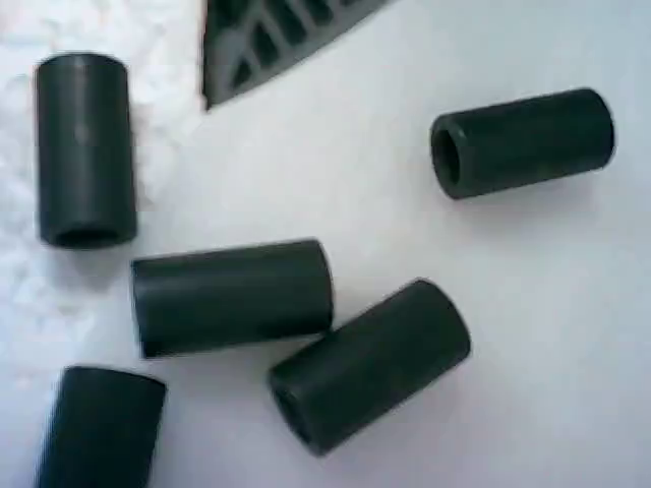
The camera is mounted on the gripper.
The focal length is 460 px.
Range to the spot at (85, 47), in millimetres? 202 mm.
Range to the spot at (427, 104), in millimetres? 200 mm.
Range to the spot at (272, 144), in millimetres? 209 mm.
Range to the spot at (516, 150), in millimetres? 169 mm.
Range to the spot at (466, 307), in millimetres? 221 mm.
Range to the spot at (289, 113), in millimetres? 205 mm.
